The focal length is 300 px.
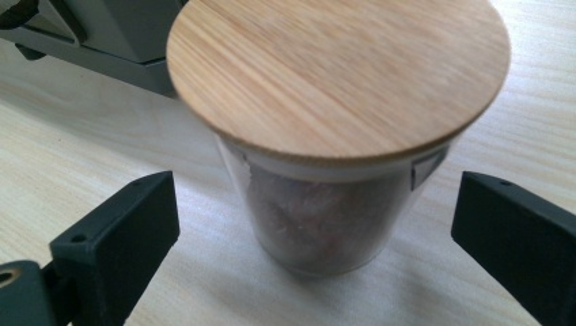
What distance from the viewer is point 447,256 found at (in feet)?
0.33

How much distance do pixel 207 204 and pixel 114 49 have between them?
0.258 ft

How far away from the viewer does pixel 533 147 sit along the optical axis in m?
0.12

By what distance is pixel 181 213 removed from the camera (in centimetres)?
11.7

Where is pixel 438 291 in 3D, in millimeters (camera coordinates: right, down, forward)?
(49, 42, 96)

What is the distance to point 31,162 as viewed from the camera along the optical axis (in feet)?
0.45

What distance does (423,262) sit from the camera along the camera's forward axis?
3.97 inches

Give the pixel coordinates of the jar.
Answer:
[326, 177]

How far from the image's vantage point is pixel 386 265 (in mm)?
101

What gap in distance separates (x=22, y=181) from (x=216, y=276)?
0.10 metres

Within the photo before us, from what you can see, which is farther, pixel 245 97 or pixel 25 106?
pixel 25 106

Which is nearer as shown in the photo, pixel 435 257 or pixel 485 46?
pixel 485 46

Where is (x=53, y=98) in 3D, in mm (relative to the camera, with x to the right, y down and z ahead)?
(-128, -35, 161)

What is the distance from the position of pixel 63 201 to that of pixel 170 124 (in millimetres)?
56

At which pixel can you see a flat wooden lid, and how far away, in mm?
(340, 75), 47 mm

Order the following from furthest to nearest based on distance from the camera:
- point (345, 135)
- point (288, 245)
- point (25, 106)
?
point (25, 106) → point (288, 245) → point (345, 135)

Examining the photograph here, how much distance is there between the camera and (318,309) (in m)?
0.10

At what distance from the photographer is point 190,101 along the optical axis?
46 mm

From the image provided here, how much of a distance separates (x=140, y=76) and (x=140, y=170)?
0.147ft
